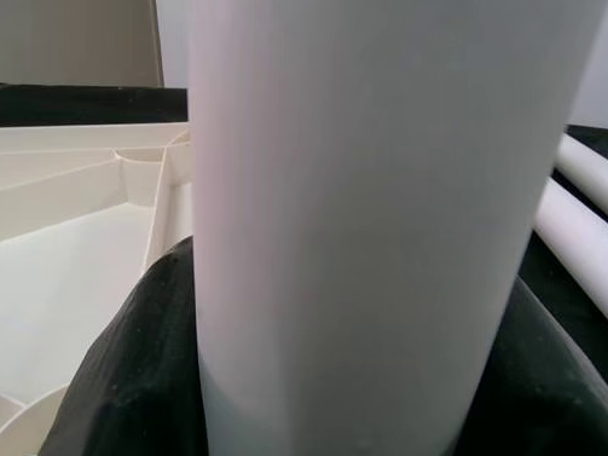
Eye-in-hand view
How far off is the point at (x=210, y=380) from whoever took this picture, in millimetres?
Close to 61 millimetres.
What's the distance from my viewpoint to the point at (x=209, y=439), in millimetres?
Estimated at 65 millimetres.
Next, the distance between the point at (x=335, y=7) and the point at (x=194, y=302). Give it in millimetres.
41 millimetres
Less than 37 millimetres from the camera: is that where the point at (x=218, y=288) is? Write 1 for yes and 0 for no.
0
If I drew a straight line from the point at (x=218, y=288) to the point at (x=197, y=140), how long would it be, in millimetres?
I get 17 millimetres.
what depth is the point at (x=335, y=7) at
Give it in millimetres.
Approximately 44 millimetres.
